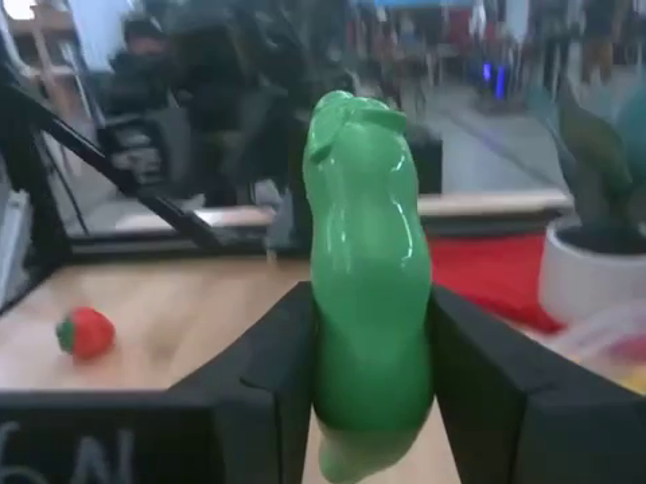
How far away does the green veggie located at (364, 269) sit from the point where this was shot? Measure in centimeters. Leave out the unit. 9.0
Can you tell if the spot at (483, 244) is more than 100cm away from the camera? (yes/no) no
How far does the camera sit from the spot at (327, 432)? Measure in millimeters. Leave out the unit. 94
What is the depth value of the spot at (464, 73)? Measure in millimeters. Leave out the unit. 4046
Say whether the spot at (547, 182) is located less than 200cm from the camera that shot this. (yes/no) no
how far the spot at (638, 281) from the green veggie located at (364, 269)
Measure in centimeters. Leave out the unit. 36.0
